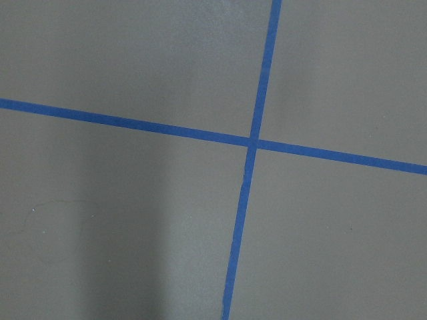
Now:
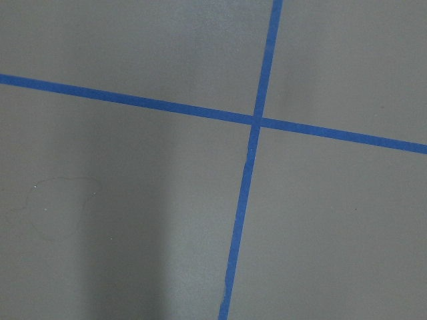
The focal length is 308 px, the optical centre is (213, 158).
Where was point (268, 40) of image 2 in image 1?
[264, 63]
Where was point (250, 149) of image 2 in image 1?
[247, 170]
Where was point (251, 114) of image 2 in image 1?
[248, 136]
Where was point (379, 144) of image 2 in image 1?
[374, 164]
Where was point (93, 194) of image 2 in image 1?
[91, 216]
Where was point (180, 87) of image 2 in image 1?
[177, 110]
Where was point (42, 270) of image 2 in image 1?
[40, 292]
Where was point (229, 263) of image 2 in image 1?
[226, 283]
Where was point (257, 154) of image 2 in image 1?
[253, 175]
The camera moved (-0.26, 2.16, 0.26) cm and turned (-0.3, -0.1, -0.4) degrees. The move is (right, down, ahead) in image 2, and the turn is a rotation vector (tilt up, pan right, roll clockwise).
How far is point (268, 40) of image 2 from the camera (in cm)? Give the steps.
In image 1: (264, 63)
Lens distortion: small
Corrected for the turn = (264, 63) rotated by (0.3, 0.1, 0.4) degrees = (265, 62)
Parallax in y = 62 - 40 = 22 px
Pixels from centre = 62 - 158 = -96 px
Depth = (focal length * move down - pixels from centre * move ahead) / parallax = (308 * 2.16 - (-96) * 0.26) / 22 = (665.28 - (-24.96)) / 22 = 690.24 / 22 = 31.4 cm
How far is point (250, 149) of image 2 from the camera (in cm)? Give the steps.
In image 1: (247, 170)
Lens distortion: small
Corrected for the turn = (247, 170) rotated by (0.3, 0.1, 0.4) degrees = (247, 169)
Parallax in y = 169 - 149 = 20 px
Pixels from centre = 169 - 158 = 11 px
Depth = (focal length * move down - pixels from centre * move ahead) / parallax = (308 * 2.16 - 11 * 0.26) / 20 = (665.28 - 2.86) / 20 = 662.42 / 20 = 33.1 cm
